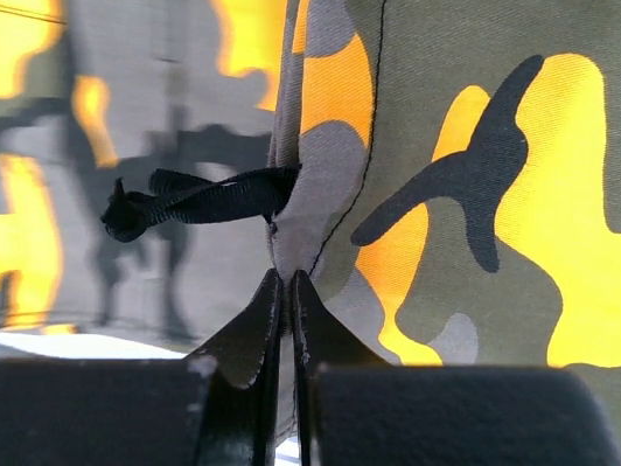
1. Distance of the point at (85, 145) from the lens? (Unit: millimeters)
220
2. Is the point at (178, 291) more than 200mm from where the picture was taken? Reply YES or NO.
YES
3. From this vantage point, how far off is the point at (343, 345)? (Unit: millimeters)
86
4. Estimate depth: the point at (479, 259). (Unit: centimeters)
18.4
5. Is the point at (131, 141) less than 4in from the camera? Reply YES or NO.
NO
